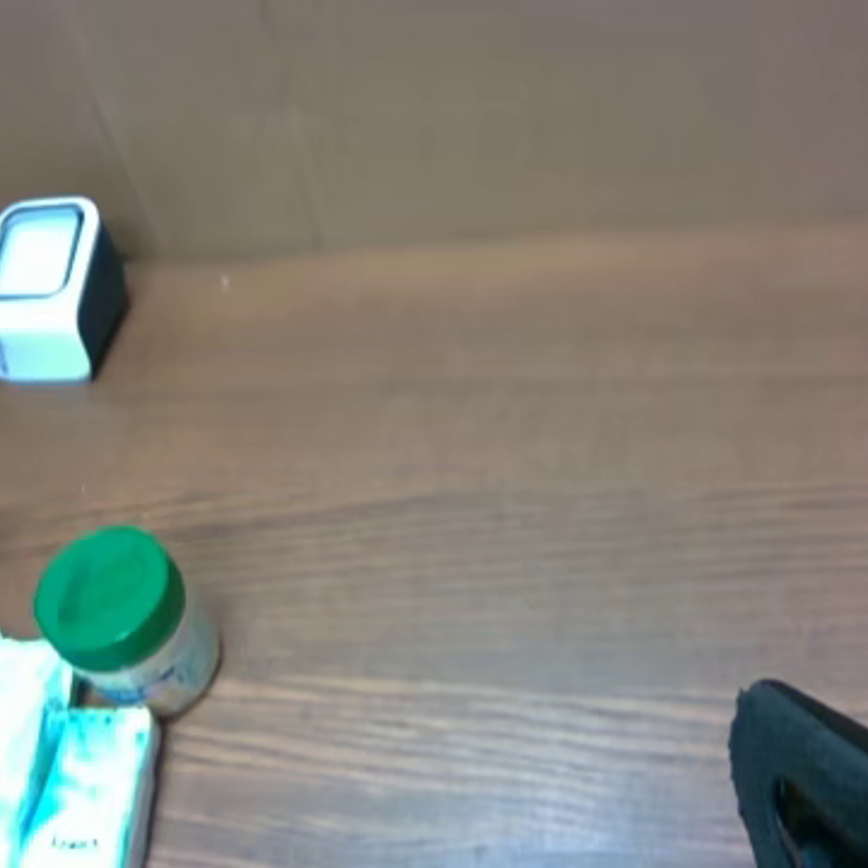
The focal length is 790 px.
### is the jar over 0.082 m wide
No.

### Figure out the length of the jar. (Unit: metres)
0.099 m.

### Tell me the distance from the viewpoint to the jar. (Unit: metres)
0.345 m.

